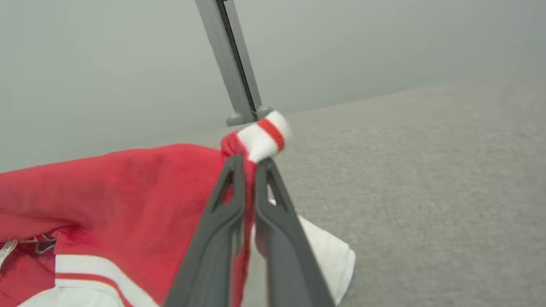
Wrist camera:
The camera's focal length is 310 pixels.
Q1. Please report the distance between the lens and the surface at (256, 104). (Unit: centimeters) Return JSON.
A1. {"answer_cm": 69.3}

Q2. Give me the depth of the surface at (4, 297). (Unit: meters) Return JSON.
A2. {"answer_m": 0.218}

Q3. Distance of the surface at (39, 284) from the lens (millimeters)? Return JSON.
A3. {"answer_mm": 217}

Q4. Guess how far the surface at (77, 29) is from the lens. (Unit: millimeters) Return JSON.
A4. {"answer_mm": 597}

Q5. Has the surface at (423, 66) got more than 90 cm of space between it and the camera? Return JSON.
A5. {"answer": false}

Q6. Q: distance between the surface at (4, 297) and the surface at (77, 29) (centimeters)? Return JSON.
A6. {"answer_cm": 56.0}

